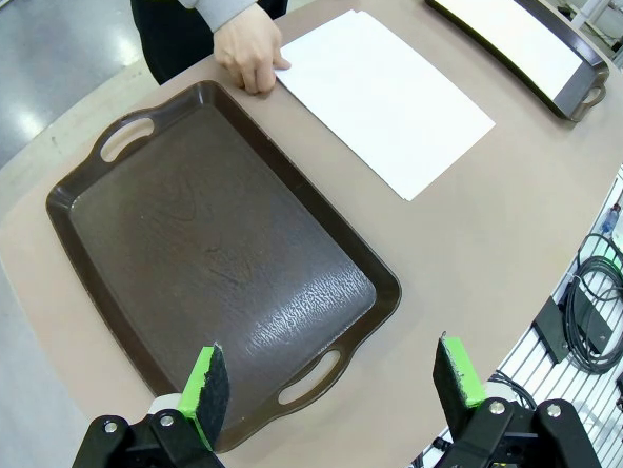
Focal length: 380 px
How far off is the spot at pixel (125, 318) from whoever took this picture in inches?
15.8
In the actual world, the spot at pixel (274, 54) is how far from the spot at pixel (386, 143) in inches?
7.8
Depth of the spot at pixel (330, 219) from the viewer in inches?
17.4
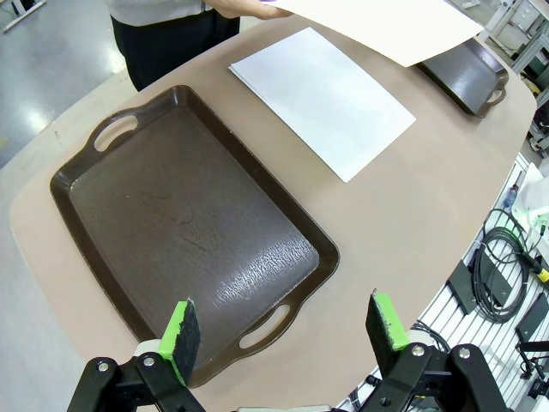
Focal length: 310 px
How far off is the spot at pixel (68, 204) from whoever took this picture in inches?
16.3
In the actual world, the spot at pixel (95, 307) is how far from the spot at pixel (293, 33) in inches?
24.4
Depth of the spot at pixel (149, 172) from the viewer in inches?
17.7
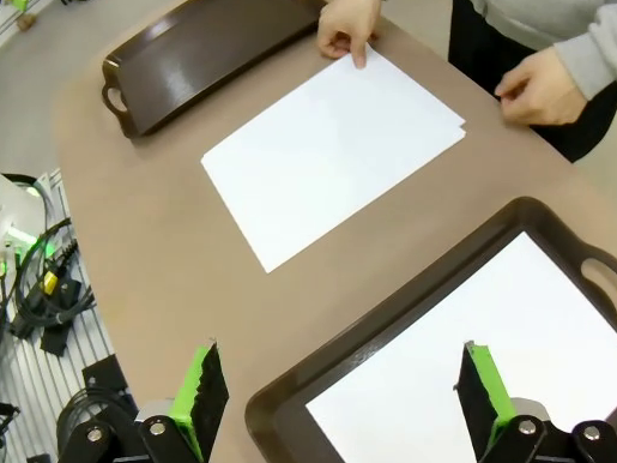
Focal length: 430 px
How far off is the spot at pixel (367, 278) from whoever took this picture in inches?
18.3
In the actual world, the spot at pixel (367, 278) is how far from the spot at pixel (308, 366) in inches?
4.5
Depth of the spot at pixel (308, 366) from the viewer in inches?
16.6
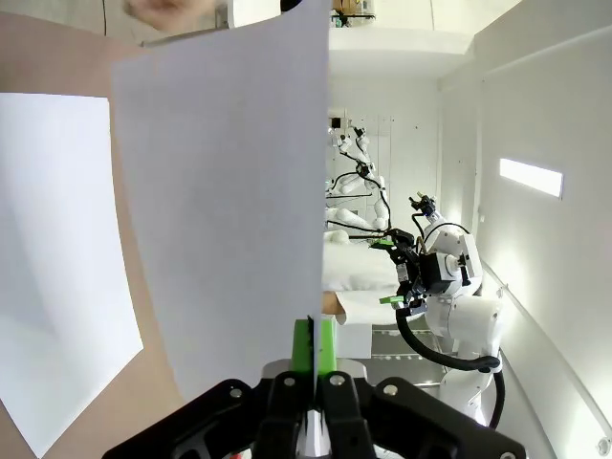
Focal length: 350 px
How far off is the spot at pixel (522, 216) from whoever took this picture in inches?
105.2
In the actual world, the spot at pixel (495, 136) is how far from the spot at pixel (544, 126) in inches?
35.7
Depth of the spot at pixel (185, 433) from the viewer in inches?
3.1
